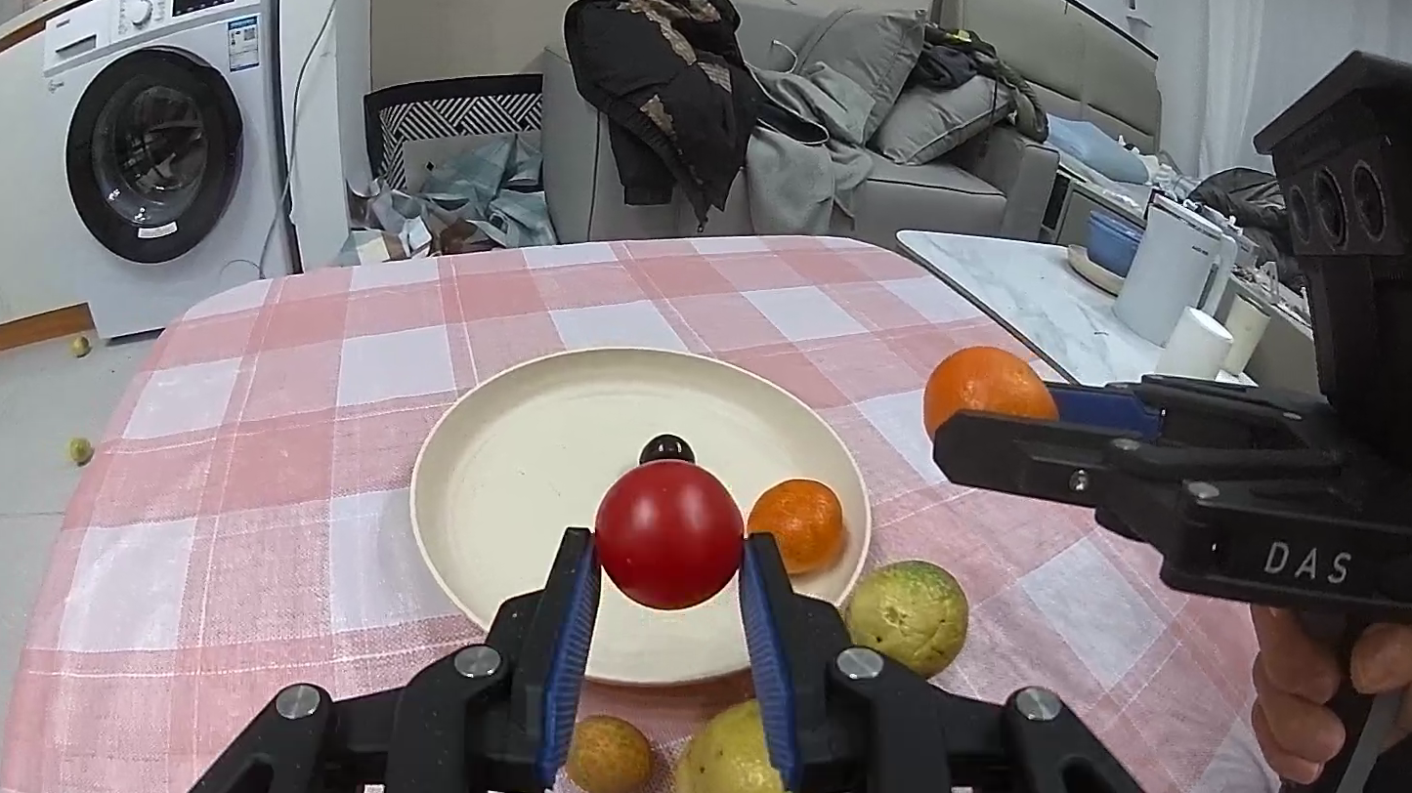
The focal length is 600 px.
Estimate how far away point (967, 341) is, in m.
0.449
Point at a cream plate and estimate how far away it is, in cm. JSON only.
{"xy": [519, 464], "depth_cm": 27.6}
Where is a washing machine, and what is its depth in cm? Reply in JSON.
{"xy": [172, 244], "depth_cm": 91.7}
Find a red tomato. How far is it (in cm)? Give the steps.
Pixel: (665, 530)
Edges: (623, 474), (713, 594)
Span in the image = sqrt((713 - 623)^2 + (594 - 474)^2) = 150 px
Physical span: about 2.9 cm
Distance from the camera = focal length * physical span / span in the image = 600 * 2.9 / 150 = 11.6 cm
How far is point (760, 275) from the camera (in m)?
0.494
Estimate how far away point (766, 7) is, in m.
1.567
